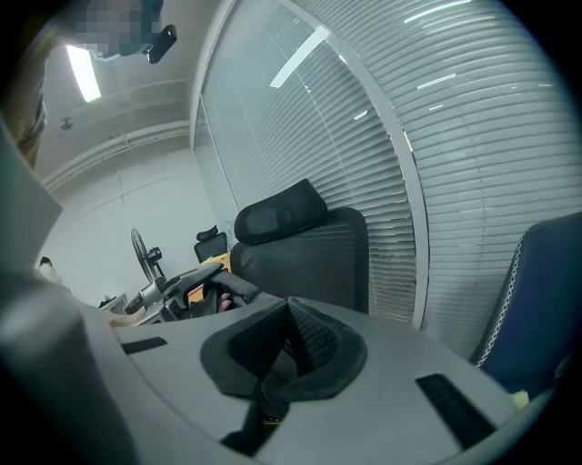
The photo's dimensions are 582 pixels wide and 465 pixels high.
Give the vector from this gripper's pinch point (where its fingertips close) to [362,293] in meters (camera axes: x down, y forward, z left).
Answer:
(0.117, 0.209, -0.192)

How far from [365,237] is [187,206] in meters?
2.374

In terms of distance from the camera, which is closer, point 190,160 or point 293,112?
point 293,112

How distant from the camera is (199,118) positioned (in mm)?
1142

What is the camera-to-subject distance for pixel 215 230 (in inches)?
68.88

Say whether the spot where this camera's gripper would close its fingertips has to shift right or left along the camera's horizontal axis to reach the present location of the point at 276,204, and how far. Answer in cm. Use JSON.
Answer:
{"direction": "left", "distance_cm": 4.5}

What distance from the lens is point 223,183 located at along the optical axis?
3.860ft

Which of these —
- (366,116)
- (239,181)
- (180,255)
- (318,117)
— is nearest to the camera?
(366,116)

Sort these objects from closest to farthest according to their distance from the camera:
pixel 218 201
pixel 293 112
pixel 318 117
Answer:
pixel 318 117 < pixel 293 112 < pixel 218 201

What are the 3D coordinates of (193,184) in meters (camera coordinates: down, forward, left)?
(-0.708, 1.870, 1.573)

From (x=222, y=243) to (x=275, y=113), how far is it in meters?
1.625

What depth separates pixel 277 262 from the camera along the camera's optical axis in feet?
1.522

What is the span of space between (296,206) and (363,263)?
10.14 inches

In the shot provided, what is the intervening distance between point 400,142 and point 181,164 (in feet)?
8.973

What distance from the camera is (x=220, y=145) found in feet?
3.110

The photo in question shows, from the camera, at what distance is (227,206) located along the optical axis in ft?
4.281

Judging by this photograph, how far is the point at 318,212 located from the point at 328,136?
0.249 metres

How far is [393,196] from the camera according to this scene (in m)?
0.318

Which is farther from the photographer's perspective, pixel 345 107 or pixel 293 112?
pixel 293 112

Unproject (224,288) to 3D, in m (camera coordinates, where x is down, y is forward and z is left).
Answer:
(0.097, 0.200, 0.110)

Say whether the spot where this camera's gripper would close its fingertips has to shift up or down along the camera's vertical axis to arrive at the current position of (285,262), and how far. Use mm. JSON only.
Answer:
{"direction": "down", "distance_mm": 62}

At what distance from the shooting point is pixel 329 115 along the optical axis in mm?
344

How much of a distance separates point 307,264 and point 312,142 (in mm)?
414

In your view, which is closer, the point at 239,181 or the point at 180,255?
the point at 239,181

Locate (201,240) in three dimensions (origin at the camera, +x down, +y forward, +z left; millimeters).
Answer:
(158, 1701, 1248)

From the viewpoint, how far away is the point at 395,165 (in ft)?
0.933

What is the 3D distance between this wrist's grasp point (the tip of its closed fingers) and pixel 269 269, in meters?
0.384
